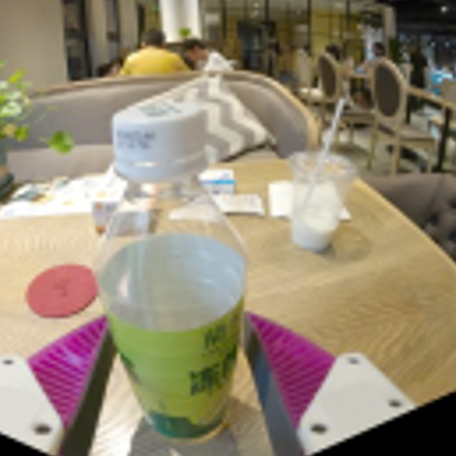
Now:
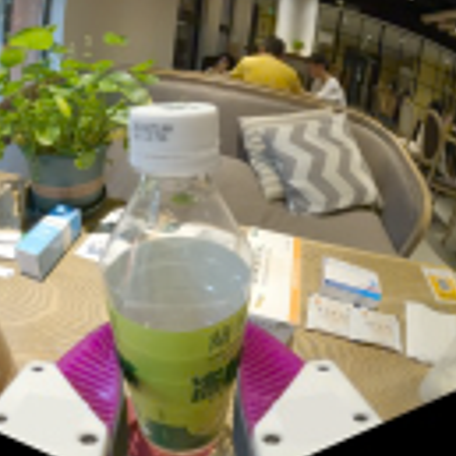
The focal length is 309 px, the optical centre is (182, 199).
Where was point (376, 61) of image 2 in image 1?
[270, 27]
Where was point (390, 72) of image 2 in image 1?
[287, 33]
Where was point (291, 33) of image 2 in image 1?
[176, 22]
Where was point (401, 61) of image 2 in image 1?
[293, 20]
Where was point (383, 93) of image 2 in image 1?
[283, 54]
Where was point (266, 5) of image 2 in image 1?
[150, 3]
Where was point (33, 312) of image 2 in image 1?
out of view
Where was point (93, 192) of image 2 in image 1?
[3, 176]
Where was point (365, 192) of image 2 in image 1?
[254, 134]
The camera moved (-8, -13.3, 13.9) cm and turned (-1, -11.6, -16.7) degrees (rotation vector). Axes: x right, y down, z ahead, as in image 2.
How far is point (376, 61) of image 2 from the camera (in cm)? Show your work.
Same point in image 1: (270, 27)
Lens distortion: too large to triangulate
Depth ≈ 465.9 cm
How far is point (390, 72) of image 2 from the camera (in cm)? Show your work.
Same point in image 1: (287, 33)
Lens distortion: too large to triangulate
Depth ≈ 462.1 cm
